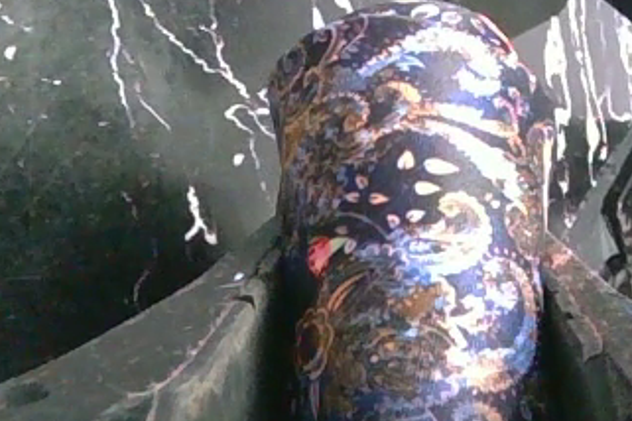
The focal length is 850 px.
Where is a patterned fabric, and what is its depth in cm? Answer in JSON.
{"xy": [408, 109], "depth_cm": 10.9}
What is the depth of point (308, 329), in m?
0.102
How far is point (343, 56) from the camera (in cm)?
11.5
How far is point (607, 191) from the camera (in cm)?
44.8
